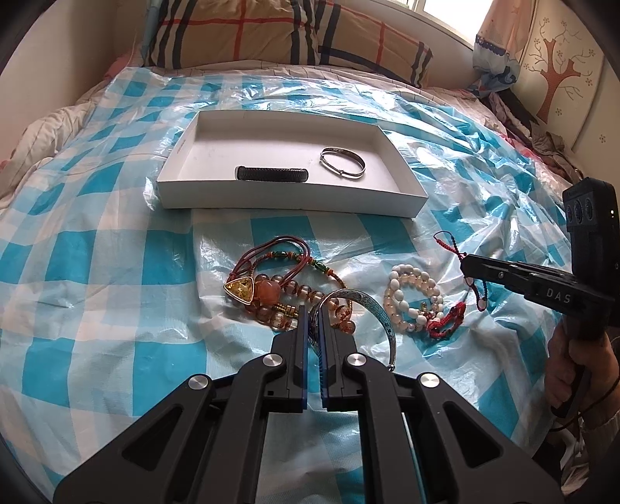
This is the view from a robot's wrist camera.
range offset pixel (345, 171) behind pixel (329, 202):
0.06 metres
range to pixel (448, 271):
0.23 metres
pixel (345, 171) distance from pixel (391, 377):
0.27 metres
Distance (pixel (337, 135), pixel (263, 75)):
0.48 metres
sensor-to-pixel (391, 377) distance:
0.07 metres
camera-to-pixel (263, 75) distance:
0.59 metres
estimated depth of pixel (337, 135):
0.35 metres
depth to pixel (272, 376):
0.07 metres
